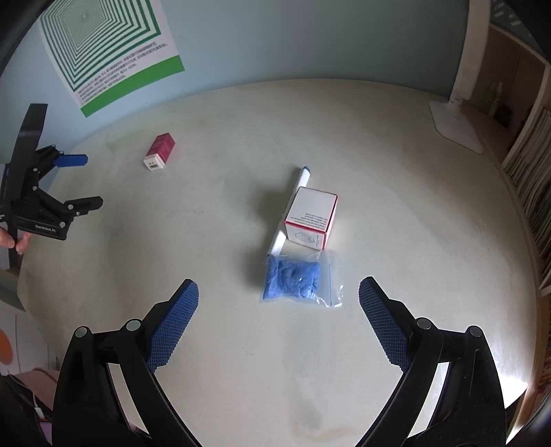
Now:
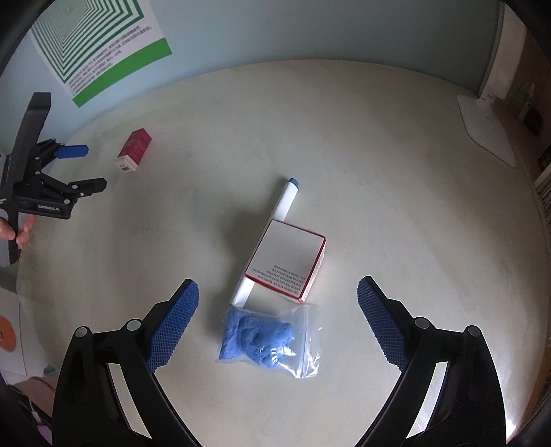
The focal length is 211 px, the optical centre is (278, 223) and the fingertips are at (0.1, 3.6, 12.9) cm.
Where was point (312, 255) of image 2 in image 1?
[330, 205]
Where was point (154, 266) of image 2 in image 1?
[193, 240]
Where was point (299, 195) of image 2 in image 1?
[311, 177]
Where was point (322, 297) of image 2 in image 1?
[338, 245]
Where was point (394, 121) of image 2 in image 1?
[376, 125]
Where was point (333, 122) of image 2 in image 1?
[328, 127]
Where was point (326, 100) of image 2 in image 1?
[321, 111]
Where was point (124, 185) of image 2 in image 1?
[152, 181]
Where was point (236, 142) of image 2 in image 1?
[254, 144]
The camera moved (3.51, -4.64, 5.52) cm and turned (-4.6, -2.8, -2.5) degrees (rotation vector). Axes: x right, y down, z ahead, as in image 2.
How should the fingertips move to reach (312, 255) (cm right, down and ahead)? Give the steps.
Same point in image 1: (330, 205)
Lens distortion: small
Without the rotation = (330, 205) rotated by (4.6, 2.8, 2.5) degrees = (343, 190)
Parallax in y = 190 - 255 = -65 px
Pixels from centre = 190 - 223 = -33 px
Depth = (focal length * move down - pixels from centre * move ahead) / parallax = (211 * (-4.64) - (-33) * 5.52) / (-65) = (-979.04 - (-182.16)) / (-65) = -796.88 / (-65) = 12.3 cm
Right of the camera = (x - centre x) * depth / focal length = (312 - 278) * 12.3 / 211 = 2.0 cm
Down from the camera = (y - centre y) * depth / focal length = (255 - 223) * 12.3 / 211 = 1.9 cm
From the fingertips = (right, down, depth) - fingertips = (2.0, 1.9, 12.3) - (0.1, 3.6, 12.9) = (1.9, -1.7, -0.6) cm
Is that point where the fingertips would close? no
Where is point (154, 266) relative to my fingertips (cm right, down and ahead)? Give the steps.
Same point in image 1: (193, 240)
Lens distortion: too large to triangulate
Depth by eye: about 17.8 cm
Right of the camera: about -12.2 cm
Down from the camera: about 4.2 cm
From the fingertips = (right, down, depth) - fingertips = (-12.2, 4.2, 17.8) - (0.1, 3.6, 12.9) = (-12.3, 0.6, 4.9) cm
Is that point where the fingertips would close? no
